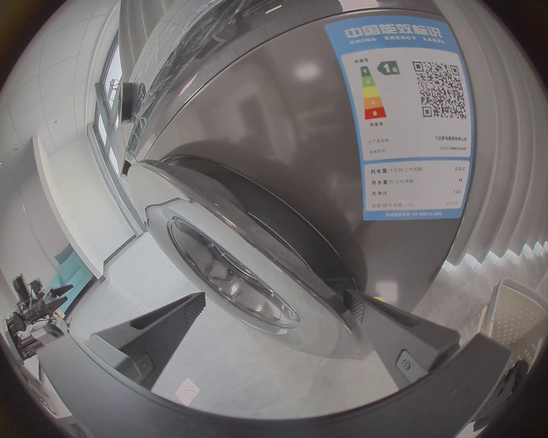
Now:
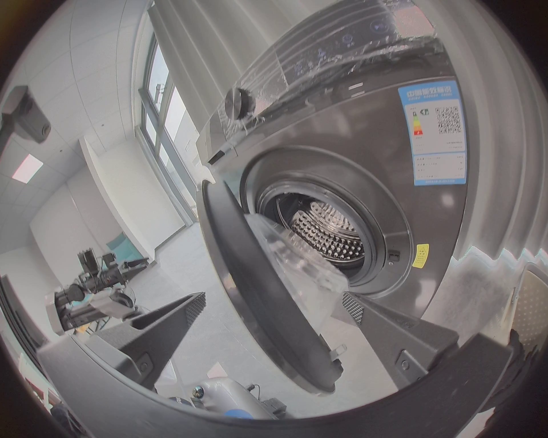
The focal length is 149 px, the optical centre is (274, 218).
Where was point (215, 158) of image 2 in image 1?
[125, 169]
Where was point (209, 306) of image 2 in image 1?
hidden
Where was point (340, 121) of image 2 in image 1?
[221, 107]
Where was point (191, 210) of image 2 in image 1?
[141, 217]
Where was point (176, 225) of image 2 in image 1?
[125, 235]
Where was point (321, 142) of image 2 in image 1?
[204, 146]
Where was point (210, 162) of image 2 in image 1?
[125, 172]
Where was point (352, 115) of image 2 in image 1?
[238, 93]
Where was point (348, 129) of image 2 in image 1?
[235, 119]
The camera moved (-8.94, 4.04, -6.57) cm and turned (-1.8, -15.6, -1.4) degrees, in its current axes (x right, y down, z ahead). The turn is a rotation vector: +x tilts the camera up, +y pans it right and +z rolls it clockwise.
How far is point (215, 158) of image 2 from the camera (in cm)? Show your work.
Same point in image 1: (125, 169)
Lens distortion: too large to triangulate
Estimated depth ≈ 38.0 cm
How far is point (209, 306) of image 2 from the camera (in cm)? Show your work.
Same point in image 1: hidden, so can't triangulate
Estimated depth ≈ 93.5 cm
